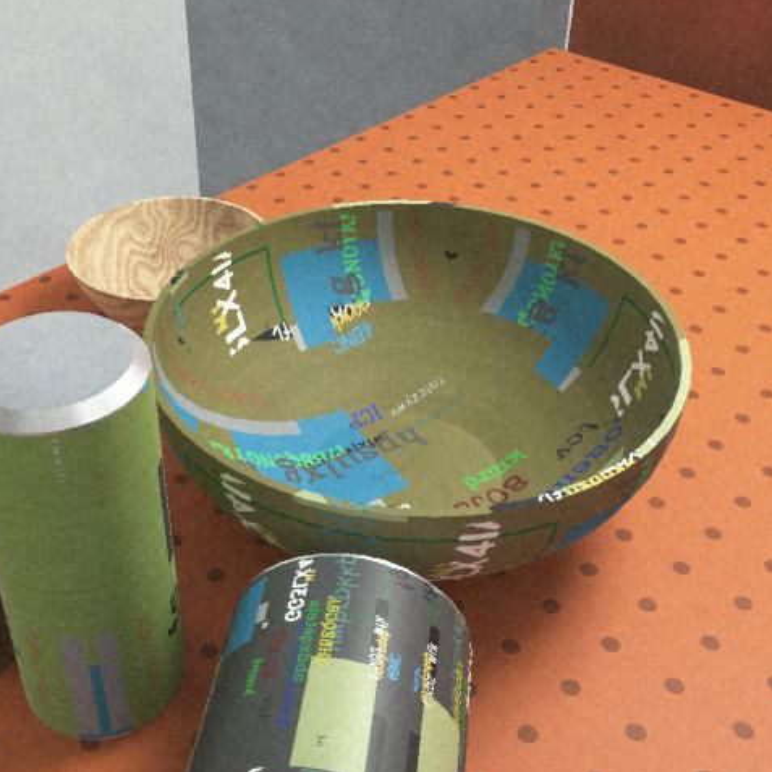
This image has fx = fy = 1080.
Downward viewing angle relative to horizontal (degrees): 38°
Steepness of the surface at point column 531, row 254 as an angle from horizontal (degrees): 80°
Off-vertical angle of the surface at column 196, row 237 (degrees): 30°
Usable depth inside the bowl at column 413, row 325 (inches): 2.9 inches
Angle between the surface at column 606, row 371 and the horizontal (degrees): 56°
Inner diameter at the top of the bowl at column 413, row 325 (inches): 7.6 inches
